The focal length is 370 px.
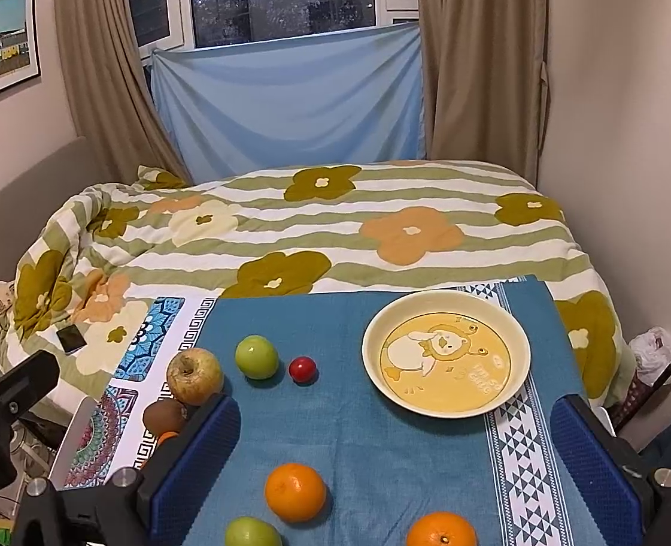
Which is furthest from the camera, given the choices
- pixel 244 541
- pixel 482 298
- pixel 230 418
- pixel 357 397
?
pixel 482 298

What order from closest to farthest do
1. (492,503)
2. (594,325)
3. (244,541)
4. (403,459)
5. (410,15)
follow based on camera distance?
(244,541) → (492,503) → (403,459) → (594,325) → (410,15)

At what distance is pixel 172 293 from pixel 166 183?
0.941 meters

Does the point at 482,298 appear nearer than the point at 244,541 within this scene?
No

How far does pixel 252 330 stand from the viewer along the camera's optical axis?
0.521 metres

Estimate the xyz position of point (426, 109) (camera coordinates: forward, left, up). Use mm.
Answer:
(1449, -371, 712)

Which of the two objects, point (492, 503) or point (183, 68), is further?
point (183, 68)

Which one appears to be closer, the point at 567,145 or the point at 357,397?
the point at 357,397

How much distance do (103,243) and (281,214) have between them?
655 millimetres

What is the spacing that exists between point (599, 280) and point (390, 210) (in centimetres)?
63.9

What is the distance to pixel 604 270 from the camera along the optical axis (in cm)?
94.4

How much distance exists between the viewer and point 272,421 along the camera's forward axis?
0.395 meters

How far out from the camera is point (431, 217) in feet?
3.446

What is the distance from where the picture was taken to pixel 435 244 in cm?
95.5

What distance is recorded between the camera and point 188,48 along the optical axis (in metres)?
1.406

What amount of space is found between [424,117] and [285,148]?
0.655 meters

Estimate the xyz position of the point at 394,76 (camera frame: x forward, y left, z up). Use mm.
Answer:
(1460, -231, 880)

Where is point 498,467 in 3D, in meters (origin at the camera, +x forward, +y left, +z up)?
(0.306, -0.158, -0.196)

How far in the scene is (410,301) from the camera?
482mm

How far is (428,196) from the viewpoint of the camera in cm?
115.1

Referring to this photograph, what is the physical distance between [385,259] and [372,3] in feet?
3.920

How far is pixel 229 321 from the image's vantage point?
21.39 inches

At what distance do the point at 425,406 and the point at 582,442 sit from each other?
312 mm
